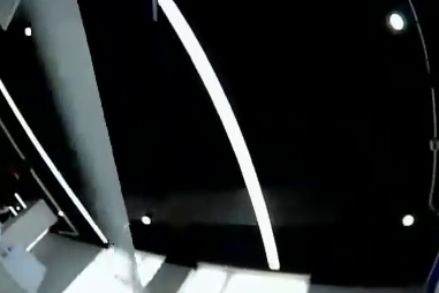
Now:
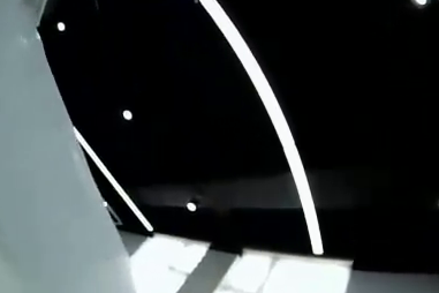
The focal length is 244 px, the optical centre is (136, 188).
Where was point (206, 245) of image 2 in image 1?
[161, 258]
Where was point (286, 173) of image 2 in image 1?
[242, 190]
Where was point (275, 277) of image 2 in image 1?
[231, 291]
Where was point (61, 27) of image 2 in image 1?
[28, 32]
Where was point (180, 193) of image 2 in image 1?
[135, 206]
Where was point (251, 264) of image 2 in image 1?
[206, 278]
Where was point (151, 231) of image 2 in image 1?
[106, 243]
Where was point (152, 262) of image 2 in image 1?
[106, 274]
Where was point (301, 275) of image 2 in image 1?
[258, 288]
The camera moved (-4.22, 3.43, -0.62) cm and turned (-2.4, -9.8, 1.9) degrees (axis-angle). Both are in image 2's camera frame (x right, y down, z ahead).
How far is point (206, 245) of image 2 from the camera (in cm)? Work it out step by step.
In image 1: (161, 258)
Lens distortion: small
Corrected for the turn = (161, 258) rotated by (2.4, 9.8, -1.9) degrees = (206, 248)
Disparity in y = 248 - 245 = 3 px, too small to triangulate
Estimated depth ≈ 392.8 cm
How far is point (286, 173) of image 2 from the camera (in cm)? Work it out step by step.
In image 1: (242, 190)
Lens distortion: too large to triangulate
Estimated depth ≈ 223.3 cm
